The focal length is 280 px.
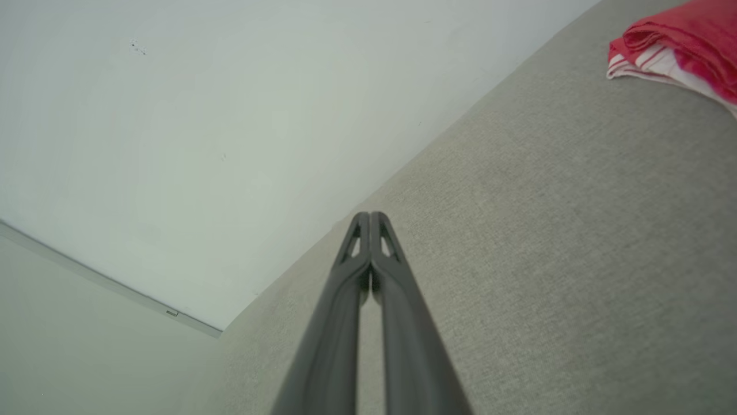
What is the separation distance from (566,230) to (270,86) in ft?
1.906

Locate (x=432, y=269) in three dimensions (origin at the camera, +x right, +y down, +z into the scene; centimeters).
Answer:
(6.0, 6.0, 25.8)

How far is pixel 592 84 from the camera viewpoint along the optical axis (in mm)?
256

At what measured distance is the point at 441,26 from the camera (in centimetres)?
52.4

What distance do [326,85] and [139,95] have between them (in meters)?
0.410

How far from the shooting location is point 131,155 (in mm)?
671

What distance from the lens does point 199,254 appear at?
83.1cm

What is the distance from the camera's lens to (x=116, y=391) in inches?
32.89

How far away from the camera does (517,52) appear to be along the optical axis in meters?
0.540

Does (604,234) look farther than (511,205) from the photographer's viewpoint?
No

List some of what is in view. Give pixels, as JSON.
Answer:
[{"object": "garment", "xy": [679, 46]}]

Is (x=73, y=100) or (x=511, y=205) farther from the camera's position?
(x=73, y=100)

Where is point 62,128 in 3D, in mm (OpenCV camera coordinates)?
(-720, -178, 632)

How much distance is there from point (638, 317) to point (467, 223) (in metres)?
0.138

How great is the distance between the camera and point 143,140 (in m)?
0.649

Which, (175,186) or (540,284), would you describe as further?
(175,186)

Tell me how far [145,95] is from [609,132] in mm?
791

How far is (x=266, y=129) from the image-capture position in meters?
0.631
